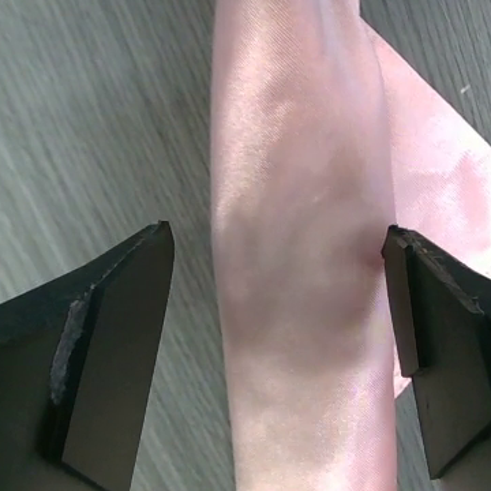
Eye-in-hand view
Input: From the wrist camera, does the pink napkin @ (337, 146) show up left or right of the gripper?
Output: right
Input: Suppose you drive the end effector forward by 40 millimetres. Would you still come up short of the pink napkin @ (337, 146)? (yes/no)
Output: no
